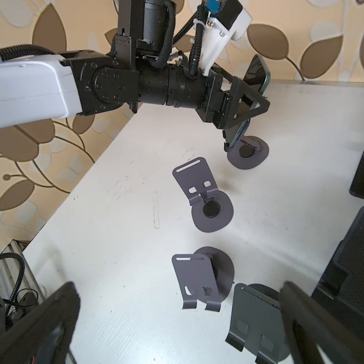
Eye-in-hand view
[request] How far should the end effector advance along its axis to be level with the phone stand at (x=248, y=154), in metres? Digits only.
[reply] 0.349
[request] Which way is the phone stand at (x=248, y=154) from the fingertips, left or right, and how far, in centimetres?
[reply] right 15.2
